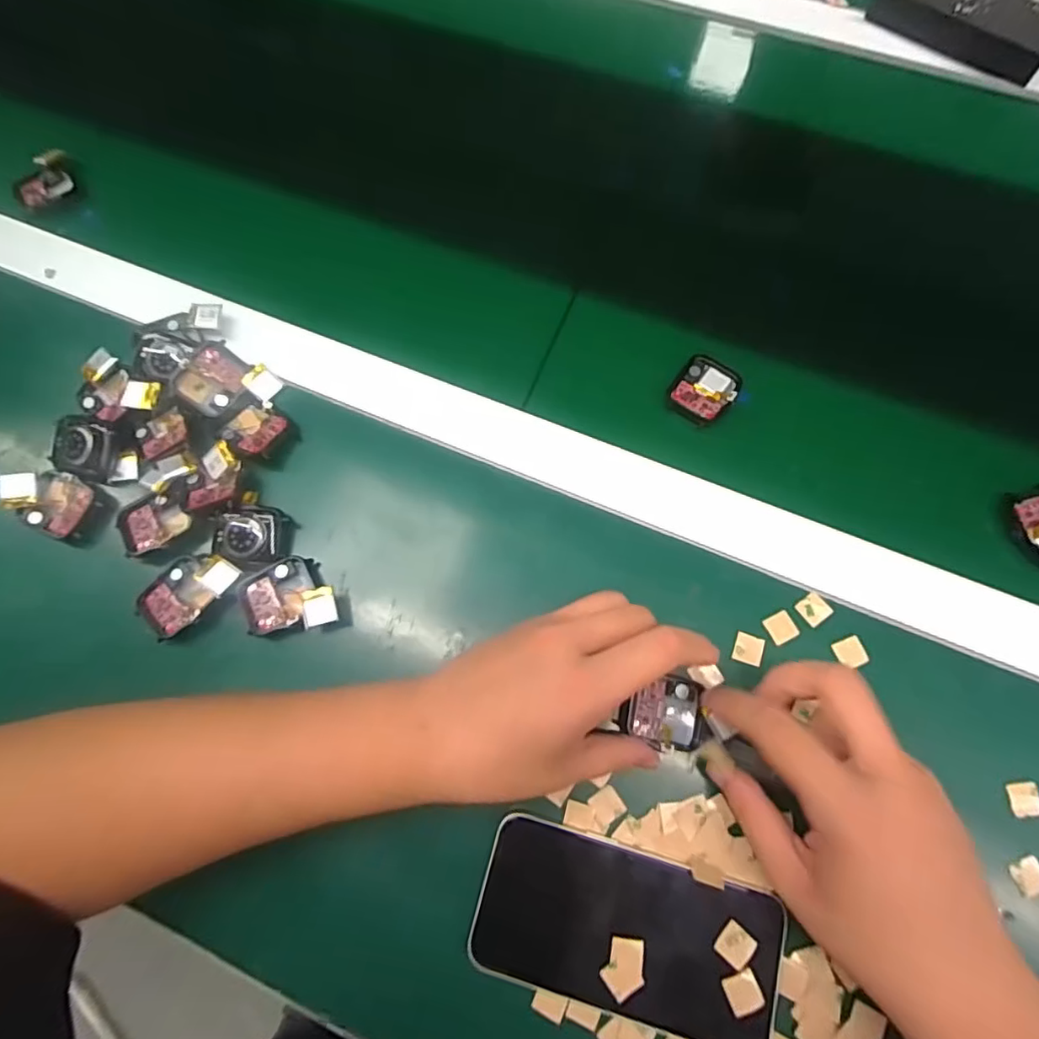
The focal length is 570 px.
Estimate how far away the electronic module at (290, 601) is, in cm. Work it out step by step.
Endpoints: (243, 608), (331, 586)
Real size ≈ 5.2 cm
Apparent size = √((331 − 243)² + (608 − 586)²) = 91 px
Depth = focal length × real size ÷ apparent size = 570 × 5.2 ÷ 91 = 32.6 cm
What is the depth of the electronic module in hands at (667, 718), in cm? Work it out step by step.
Endpoints: (615, 720), (705, 720)
Real size ≈ 4.8 cm
Apparent size = 705 − 615 = 90 px
Depth = focal length × real size ÷ apparent size = 570 × 4.8 ÷ 90 = 30.4 cm
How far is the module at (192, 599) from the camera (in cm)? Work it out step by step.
Endpoints: (150, 628), (225, 559)
Real size ≈ 5.9 cm
Apparent size = √((225 − 150)² + (628 − 559)²) = 102 px
Depth = focal length × real size ÷ apparent size = 570 × 5.9 ÷ 102 = 33.0 cm
